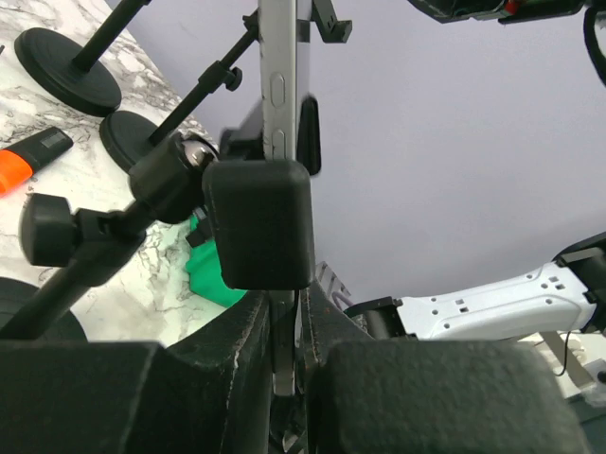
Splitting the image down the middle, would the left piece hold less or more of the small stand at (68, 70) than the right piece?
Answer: more
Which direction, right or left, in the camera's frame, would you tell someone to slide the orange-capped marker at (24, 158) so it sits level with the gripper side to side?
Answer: right
